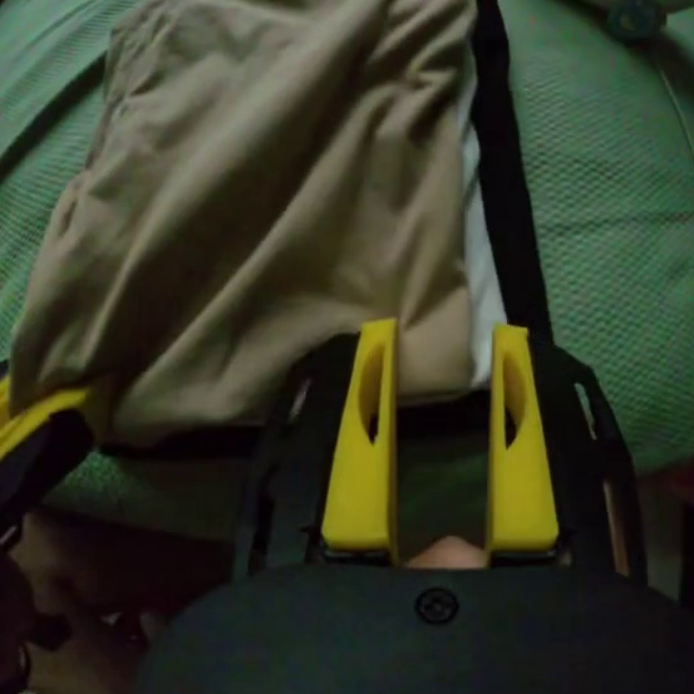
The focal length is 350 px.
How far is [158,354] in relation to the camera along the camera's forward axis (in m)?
0.188

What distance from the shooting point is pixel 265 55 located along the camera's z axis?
0.194 m

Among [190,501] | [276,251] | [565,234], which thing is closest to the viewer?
[276,251]

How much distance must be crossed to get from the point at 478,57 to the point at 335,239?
0.177 m

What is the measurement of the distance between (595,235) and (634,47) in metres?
0.289

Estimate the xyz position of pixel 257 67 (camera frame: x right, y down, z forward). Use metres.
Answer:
(-0.072, -0.180, 0.192)

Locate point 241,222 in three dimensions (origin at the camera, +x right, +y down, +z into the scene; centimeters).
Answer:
(-6.0, -6.6, 18.6)

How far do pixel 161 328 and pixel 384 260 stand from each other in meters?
0.130

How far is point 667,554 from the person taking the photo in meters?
0.627

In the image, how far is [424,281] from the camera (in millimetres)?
183

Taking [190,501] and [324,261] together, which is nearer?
[324,261]

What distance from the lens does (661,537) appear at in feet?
2.080

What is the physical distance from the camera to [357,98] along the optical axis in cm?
18.8

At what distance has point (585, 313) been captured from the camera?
195mm

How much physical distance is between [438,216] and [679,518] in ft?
3.817

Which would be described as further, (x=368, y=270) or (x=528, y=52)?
(x=528, y=52)

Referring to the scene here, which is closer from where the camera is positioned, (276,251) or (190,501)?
(276,251)

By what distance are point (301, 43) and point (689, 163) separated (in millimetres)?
352

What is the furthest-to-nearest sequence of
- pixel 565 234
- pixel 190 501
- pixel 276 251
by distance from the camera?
pixel 190 501, pixel 565 234, pixel 276 251

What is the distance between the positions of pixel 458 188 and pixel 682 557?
1275mm

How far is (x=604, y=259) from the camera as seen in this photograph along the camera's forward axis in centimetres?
19.6

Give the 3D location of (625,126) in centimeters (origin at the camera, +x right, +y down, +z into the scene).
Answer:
(22.9, -20.1, 20.2)

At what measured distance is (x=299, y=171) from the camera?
189 millimetres
